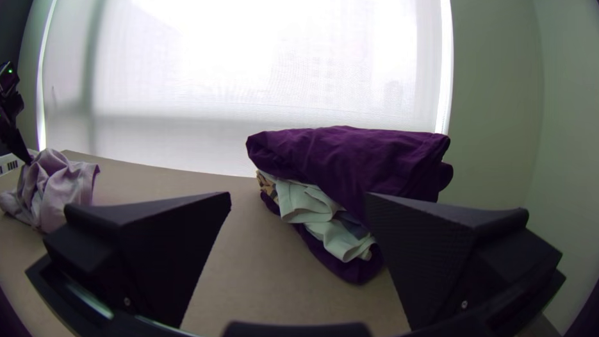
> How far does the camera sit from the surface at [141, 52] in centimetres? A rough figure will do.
51cm
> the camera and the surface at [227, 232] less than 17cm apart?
no
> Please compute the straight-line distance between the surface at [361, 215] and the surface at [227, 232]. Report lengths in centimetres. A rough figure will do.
21cm
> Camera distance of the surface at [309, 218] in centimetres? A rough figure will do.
32cm
